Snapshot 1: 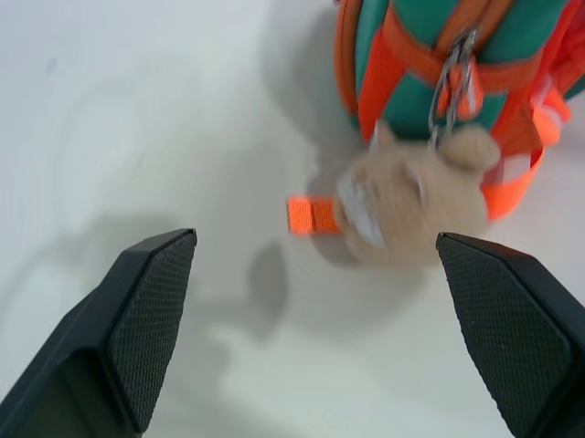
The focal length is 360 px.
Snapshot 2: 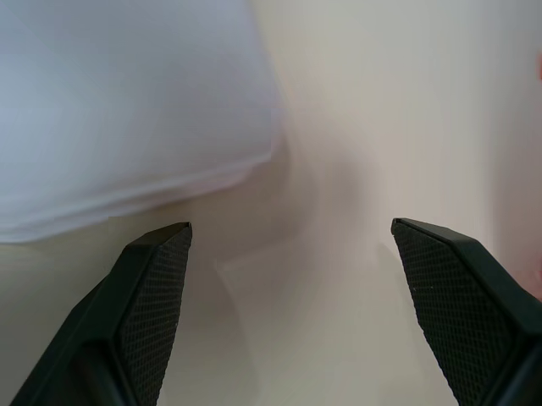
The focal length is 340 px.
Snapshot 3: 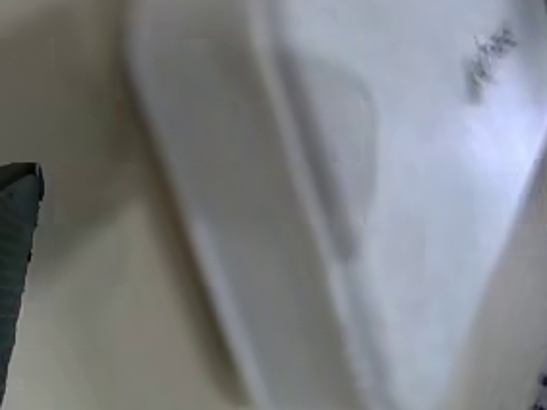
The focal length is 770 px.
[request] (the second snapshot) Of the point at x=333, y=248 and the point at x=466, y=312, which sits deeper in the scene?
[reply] The point at x=333, y=248
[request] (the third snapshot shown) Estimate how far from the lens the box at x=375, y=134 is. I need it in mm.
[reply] 117 millimetres
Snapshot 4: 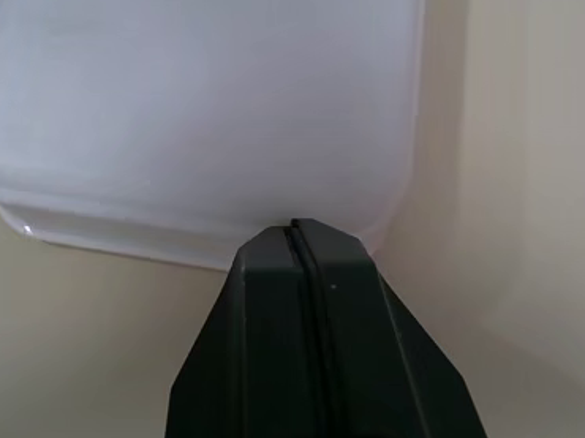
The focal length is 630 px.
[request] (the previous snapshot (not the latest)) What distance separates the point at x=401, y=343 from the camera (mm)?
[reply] 121 millimetres
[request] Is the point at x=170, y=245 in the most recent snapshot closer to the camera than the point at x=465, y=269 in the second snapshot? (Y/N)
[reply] N
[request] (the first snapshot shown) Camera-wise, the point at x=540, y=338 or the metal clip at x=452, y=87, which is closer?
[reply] The point at x=540, y=338
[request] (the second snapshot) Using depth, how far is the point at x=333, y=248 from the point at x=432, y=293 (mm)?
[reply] 47 millimetres
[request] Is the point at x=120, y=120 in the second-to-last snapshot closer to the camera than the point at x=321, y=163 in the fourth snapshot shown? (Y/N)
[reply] N
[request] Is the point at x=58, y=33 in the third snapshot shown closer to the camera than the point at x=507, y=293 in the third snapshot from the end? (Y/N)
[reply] N
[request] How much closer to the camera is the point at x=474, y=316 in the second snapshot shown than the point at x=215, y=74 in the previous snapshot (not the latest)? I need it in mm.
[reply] 41 millimetres
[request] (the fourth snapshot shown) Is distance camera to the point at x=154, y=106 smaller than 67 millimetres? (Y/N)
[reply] N
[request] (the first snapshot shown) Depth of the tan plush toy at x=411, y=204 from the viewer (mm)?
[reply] 138 millimetres
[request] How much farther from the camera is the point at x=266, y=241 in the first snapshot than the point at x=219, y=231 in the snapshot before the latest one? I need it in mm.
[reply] 91 millimetres
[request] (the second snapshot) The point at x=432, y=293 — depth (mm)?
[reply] 79 millimetres
